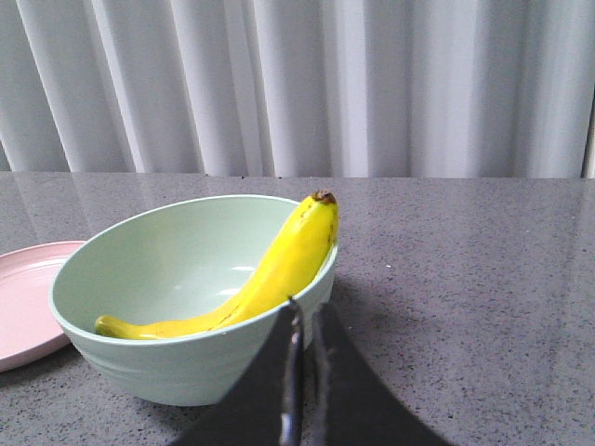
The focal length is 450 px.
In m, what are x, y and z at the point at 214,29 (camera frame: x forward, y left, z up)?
(0.684, 0.130, 0.275)

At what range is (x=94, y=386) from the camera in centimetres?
34.8

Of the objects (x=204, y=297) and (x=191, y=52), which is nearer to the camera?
(x=204, y=297)

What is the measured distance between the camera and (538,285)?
409 millimetres

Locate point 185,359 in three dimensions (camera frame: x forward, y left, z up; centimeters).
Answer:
(24.6, 6.2, -7.8)

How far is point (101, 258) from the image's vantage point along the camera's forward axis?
0.368 metres

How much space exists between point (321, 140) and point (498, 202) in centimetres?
28.4

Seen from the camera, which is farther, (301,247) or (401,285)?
(401,285)

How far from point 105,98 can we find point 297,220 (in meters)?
0.640

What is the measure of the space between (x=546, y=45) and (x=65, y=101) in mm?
760

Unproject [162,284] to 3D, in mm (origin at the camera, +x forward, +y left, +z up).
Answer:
(401, 122, -63)

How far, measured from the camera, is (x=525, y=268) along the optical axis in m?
0.436

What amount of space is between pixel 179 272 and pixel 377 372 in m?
0.192

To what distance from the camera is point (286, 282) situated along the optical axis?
0.305 meters

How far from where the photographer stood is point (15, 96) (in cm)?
82.7

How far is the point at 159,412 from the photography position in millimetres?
319

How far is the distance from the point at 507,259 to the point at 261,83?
44.1 cm

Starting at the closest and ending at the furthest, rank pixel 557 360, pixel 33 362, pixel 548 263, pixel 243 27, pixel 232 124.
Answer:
1. pixel 557 360
2. pixel 33 362
3. pixel 548 263
4. pixel 243 27
5. pixel 232 124

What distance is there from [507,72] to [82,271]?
0.558 m

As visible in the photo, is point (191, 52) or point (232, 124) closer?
point (191, 52)

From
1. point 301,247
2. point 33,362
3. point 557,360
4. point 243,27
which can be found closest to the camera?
point 301,247

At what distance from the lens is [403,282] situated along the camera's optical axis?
0.434 metres

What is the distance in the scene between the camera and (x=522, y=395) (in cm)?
30.4
